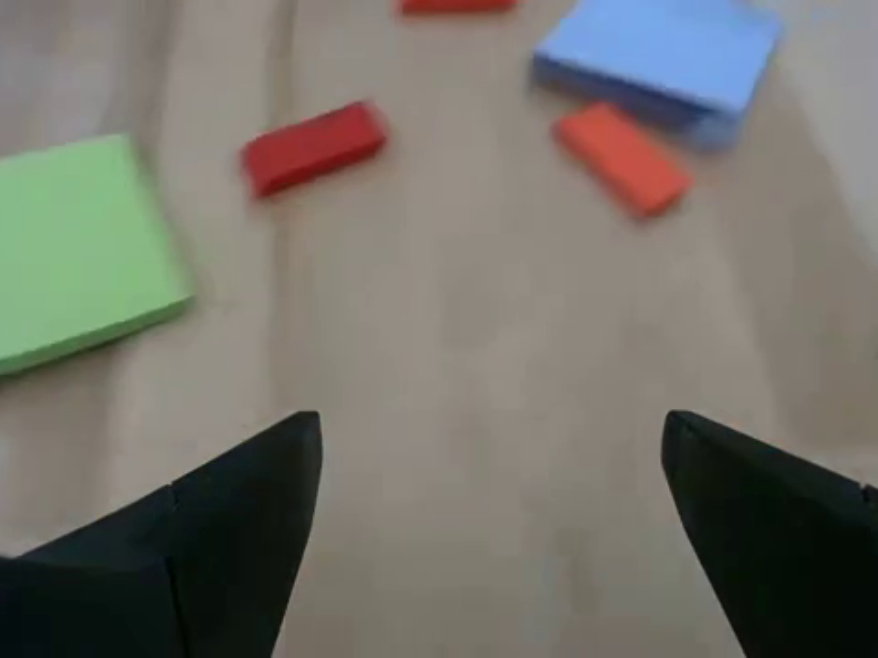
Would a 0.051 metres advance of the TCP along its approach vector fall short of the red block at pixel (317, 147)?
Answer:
Yes.
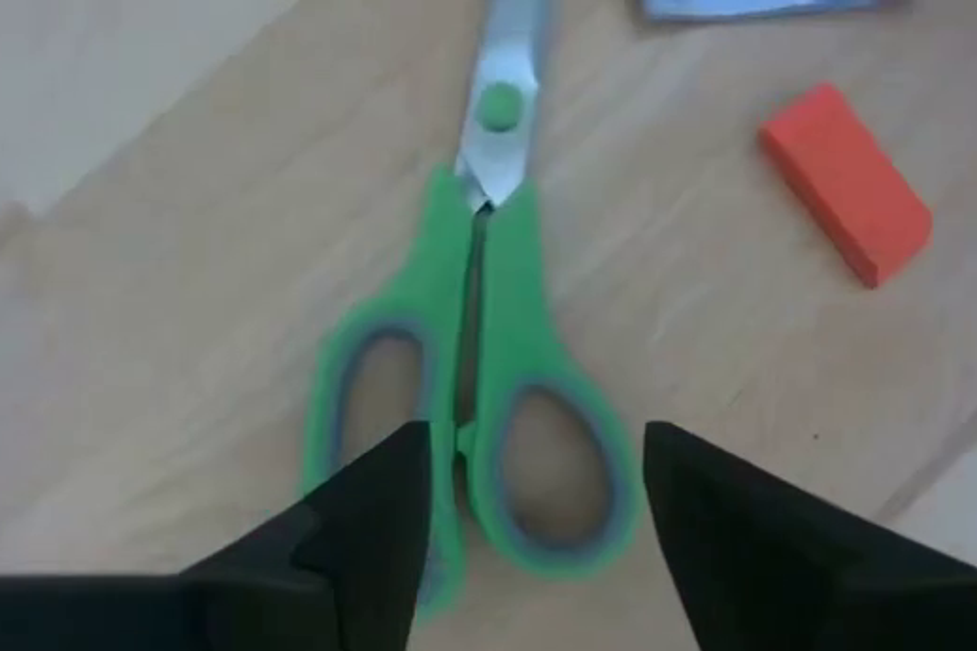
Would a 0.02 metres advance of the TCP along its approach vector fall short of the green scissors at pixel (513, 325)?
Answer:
Yes.
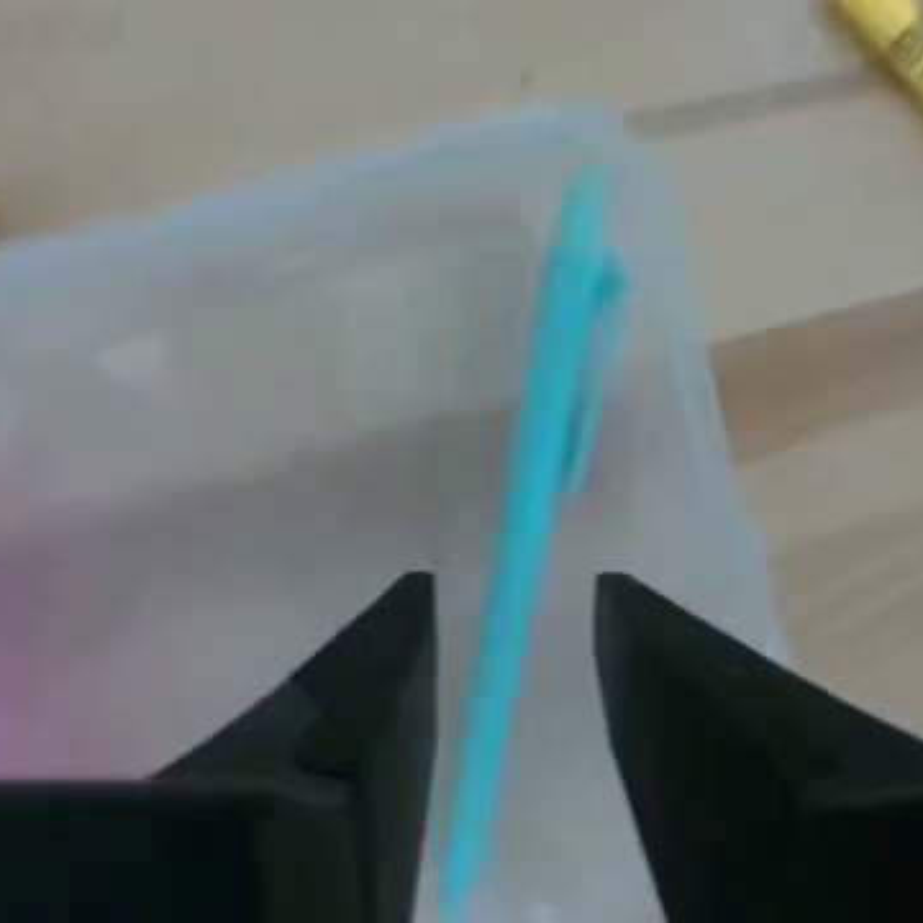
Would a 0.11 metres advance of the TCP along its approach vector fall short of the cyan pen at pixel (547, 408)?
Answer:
No.
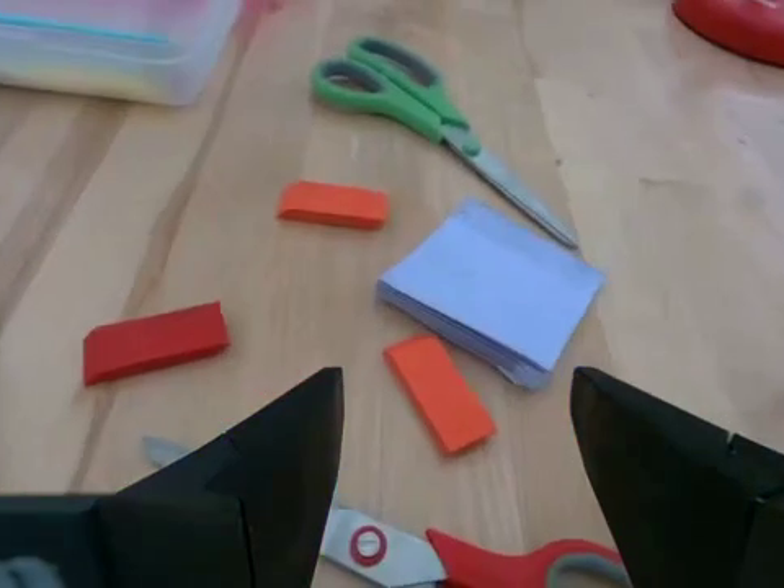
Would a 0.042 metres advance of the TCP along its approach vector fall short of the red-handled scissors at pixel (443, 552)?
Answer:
No.
